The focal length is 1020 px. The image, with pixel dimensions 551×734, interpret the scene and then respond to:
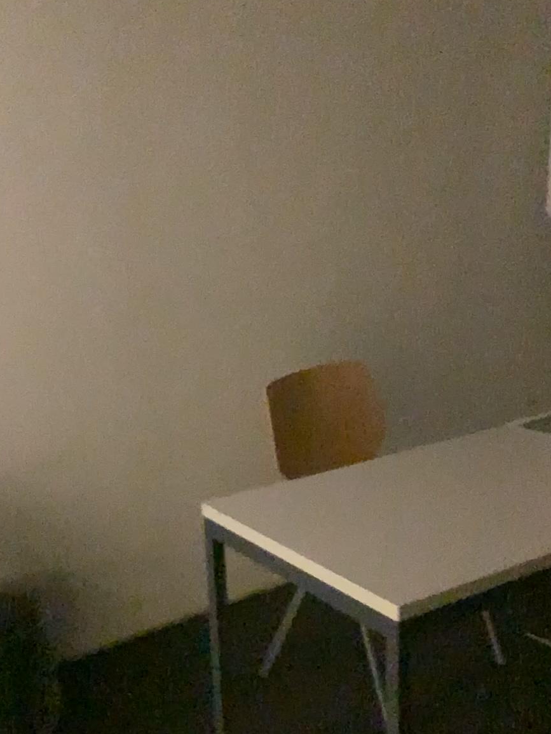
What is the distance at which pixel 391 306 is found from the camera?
3.44 meters

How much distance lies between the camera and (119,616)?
9.74 feet

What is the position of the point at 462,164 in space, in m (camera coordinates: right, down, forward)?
(0.64, -0.69, 3.54)

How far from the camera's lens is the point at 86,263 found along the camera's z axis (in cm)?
271

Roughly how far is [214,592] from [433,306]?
5.34ft

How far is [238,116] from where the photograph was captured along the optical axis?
2.95 metres

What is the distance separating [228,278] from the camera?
119 inches

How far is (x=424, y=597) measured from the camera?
1593 millimetres

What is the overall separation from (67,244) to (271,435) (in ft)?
2.44

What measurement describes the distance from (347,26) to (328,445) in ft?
4.24

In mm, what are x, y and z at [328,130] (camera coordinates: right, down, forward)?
(164, -720, 3163)

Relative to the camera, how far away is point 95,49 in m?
2.64

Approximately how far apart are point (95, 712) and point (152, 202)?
1.36 metres

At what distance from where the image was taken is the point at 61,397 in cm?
274

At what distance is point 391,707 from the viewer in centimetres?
189

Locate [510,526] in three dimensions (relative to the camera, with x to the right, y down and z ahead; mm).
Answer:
(434, 295, 1869)
